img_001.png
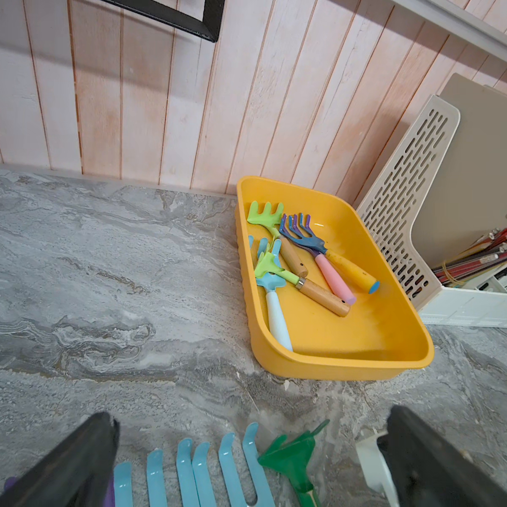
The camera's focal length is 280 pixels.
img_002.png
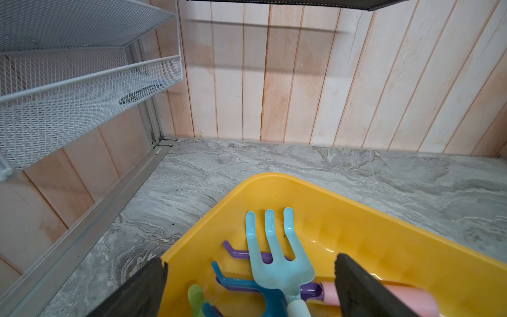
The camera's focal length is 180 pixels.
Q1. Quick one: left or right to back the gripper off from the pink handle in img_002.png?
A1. Left.

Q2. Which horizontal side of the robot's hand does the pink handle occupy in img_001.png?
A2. Right.

